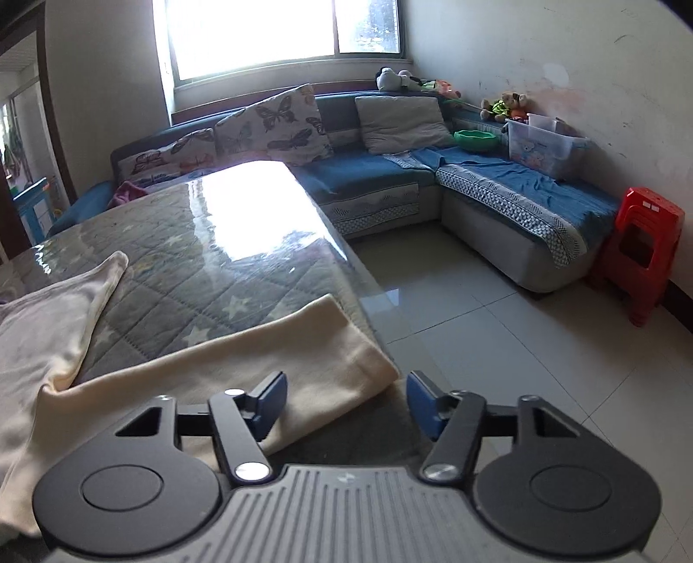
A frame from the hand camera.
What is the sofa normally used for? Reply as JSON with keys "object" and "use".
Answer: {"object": "sofa", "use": "sitting"}
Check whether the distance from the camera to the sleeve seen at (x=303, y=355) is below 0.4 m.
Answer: yes
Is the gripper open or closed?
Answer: It is open
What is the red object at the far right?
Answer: The red object at the far right is a plastic stool.
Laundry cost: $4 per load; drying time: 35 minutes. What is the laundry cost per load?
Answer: The laundry cost is $4 per load.
